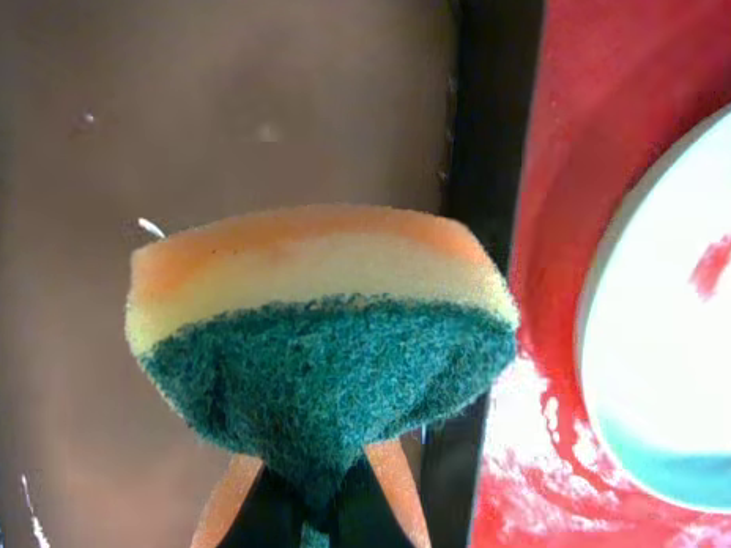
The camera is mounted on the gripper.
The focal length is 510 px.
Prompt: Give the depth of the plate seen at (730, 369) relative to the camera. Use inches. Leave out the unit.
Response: 9.1

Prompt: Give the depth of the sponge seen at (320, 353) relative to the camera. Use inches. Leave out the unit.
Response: 2.7

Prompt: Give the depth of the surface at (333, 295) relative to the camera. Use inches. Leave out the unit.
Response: 2.7

